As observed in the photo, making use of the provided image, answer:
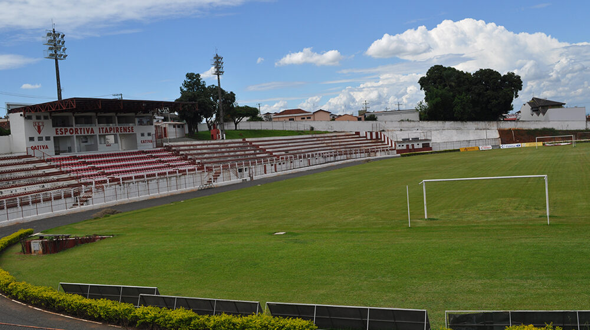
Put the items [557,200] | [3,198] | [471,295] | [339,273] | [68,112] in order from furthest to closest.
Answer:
[68,112] → [3,198] → [557,200] → [339,273] → [471,295]

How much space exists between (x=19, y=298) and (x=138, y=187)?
951 inches

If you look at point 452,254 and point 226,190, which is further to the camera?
point 226,190

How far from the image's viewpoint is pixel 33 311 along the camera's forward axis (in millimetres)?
11062

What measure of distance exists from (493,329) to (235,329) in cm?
450

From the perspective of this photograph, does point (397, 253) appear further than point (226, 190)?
No

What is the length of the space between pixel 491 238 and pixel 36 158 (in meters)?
39.1

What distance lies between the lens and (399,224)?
18.0 meters

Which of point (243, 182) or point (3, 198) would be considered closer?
point (3, 198)

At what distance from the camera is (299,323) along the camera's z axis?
802 cm

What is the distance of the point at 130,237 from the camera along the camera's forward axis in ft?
64.3

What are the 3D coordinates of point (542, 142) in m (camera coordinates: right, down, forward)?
(42.21, -3.87, 78.12)

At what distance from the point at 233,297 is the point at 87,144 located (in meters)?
43.5

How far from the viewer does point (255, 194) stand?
3372cm

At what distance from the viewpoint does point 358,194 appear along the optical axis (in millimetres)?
28781

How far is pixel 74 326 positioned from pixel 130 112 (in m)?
45.9

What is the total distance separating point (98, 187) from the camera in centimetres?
3247

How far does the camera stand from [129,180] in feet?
119

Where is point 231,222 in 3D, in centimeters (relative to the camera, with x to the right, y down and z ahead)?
(-300, 272, 2169)

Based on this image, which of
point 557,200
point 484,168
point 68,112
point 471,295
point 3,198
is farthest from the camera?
point 68,112

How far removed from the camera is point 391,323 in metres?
7.95

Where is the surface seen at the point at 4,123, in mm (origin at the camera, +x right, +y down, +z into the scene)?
(-39510, -5656, 62281)

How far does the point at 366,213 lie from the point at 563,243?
9.34 metres
